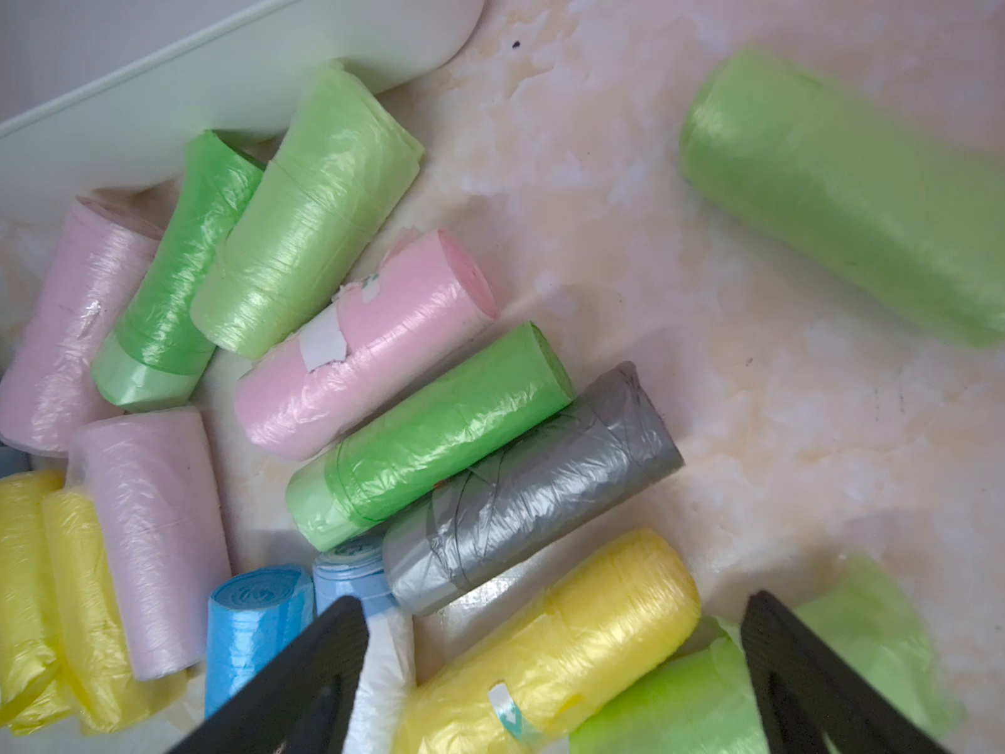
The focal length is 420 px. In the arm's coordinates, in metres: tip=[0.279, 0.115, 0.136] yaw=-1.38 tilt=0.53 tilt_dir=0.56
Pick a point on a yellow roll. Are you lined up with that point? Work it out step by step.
Yellow roll: pixel (536, 653)
Spot straight below the gripper: (592, 510)
Error right in the picture ~ -0.023 m
Error up in the picture ~ -0.056 m
Picture right, in the arm's axes = (cos(yaw), sin(yaw)) = (cos(-1.38), sin(-1.38)) = (0.190, -0.982)
Picture up, in the arm's axes = (-sin(yaw), cos(yaw)) = (0.982, 0.190)
Move = error right * picture right + error up * picture up = -0.023 * (0.190, -0.982) + (-0.056) * (0.982, 0.190) = (-0.059, 0.012) m
New position = tip + move = (0.279, 0.115) + (-0.059, 0.012) = (0.220, 0.127) m
Distance to move = sqrt((-0.059)**2 + 0.012**2) = 0.060 m
Lined up (within 0.02 m)? 0.060 >= 0.02, so no
